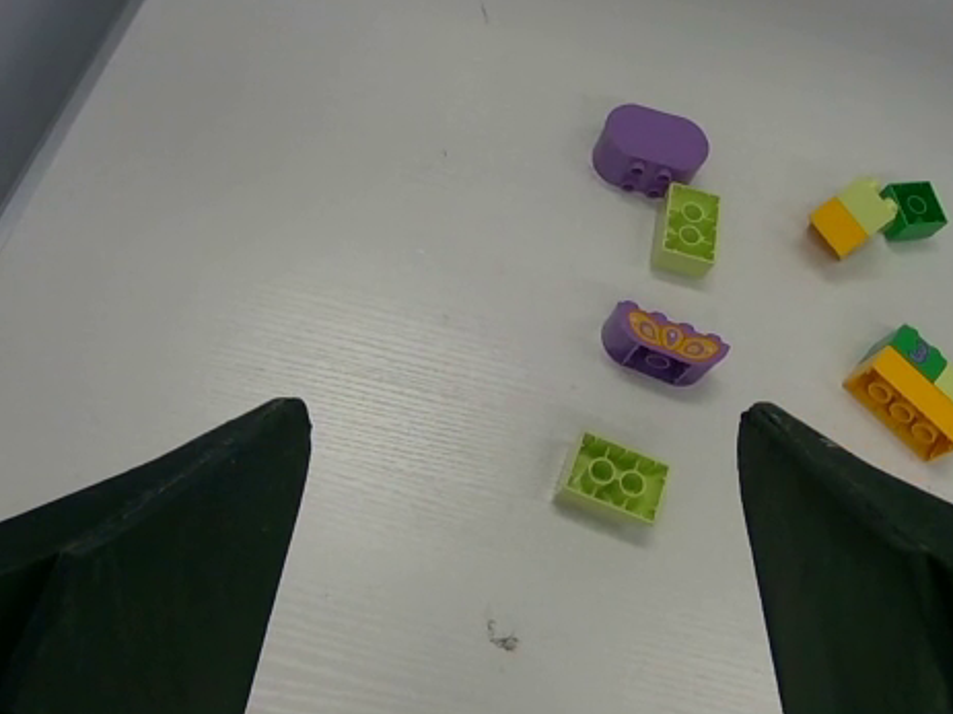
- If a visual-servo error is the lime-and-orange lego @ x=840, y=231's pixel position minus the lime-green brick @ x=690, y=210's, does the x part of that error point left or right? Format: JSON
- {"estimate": "right"}
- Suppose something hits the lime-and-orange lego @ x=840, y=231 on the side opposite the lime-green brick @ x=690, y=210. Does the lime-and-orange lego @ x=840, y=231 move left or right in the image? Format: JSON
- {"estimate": "left"}
